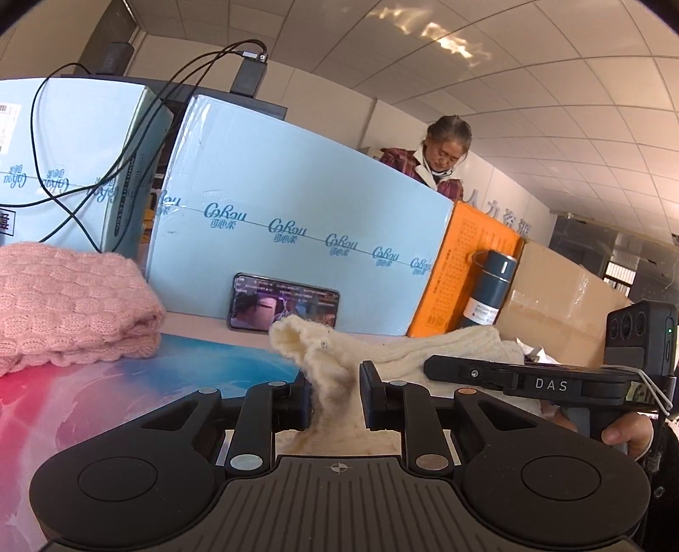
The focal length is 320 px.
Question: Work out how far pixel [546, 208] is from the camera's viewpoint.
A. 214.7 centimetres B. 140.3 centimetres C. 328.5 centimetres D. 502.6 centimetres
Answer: D.

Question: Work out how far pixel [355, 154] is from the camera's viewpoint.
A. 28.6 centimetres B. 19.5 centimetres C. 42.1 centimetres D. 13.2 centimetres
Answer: C.

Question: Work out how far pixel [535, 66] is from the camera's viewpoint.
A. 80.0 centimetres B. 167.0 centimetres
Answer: B.

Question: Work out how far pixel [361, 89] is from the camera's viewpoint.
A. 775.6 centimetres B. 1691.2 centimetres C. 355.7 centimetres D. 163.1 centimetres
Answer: C.

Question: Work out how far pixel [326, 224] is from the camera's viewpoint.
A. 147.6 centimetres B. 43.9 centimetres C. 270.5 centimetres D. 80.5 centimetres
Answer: B.

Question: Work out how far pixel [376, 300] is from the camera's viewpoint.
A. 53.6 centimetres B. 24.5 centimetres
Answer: A.

